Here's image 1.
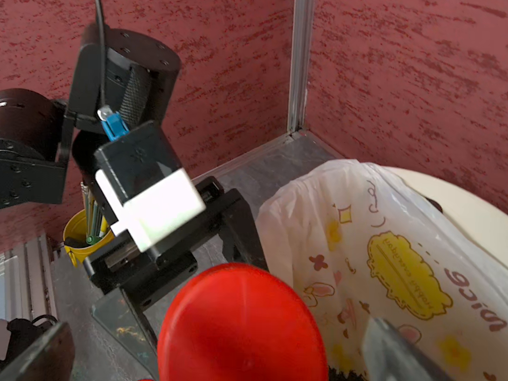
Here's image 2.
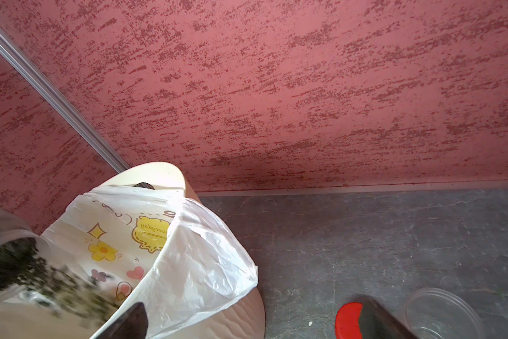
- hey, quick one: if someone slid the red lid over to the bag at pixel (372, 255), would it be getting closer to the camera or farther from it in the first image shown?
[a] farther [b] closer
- a
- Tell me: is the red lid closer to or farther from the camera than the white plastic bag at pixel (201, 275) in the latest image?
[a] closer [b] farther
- b
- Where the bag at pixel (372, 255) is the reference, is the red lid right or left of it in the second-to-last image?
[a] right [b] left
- b
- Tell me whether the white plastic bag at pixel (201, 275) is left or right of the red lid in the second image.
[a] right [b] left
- b
